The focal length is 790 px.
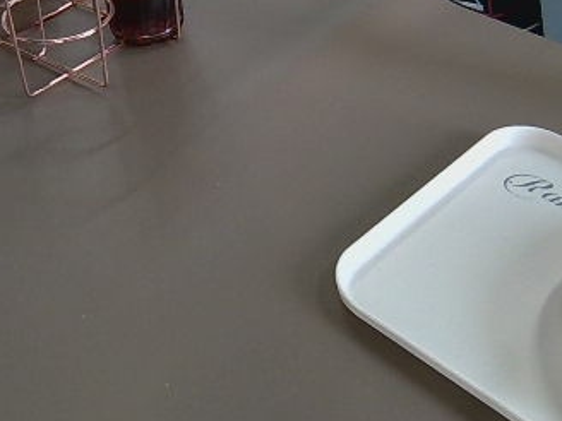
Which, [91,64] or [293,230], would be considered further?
[91,64]

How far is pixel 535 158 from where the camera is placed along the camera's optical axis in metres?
0.566

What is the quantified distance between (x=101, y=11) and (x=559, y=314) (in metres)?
0.466

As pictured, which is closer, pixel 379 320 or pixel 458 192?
pixel 379 320

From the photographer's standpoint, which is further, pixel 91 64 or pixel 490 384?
pixel 91 64

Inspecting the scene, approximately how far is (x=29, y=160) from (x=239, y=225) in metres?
0.166

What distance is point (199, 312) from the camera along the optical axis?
18.29 inches

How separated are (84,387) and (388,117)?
12.06 inches

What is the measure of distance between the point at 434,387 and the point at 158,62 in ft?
1.187

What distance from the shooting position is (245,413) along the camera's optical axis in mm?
418

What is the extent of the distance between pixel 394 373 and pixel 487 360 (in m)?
0.051

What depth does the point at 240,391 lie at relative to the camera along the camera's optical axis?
1.401 feet

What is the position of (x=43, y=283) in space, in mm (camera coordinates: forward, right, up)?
(478, -145, -45)

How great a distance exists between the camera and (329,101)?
61.7 cm

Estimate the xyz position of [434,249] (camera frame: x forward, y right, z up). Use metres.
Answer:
(0.503, 0.095, -0.024)

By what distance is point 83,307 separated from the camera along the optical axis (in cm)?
46.4

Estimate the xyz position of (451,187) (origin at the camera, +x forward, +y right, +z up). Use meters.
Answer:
(0.542, 0.114, 0.016)

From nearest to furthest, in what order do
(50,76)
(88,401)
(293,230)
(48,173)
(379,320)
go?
(88,401) < (379,320) < (293,230) < (48,173) < (50,76)

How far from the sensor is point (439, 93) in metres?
0.625

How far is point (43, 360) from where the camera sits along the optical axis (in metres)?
0.438

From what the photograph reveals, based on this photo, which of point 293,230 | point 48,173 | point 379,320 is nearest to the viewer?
point 379,320

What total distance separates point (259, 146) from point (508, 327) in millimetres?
216

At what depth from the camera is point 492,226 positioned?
51.7 centimetres
